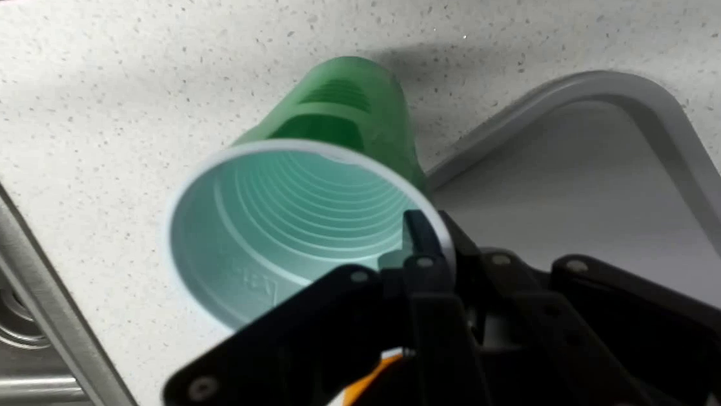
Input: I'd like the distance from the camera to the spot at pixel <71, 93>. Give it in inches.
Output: 11.3 in.
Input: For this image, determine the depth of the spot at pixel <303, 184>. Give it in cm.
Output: 22.6 cm.
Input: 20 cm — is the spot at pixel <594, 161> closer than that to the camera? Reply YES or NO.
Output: NO.
